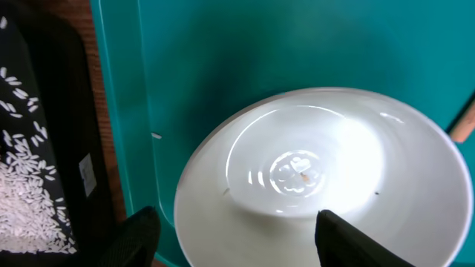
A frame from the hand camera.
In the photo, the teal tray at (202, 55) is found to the left of the gripper.
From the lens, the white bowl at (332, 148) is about 5.3 inches away.
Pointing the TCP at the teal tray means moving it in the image up.
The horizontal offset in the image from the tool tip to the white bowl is 2.1 inches to the right.
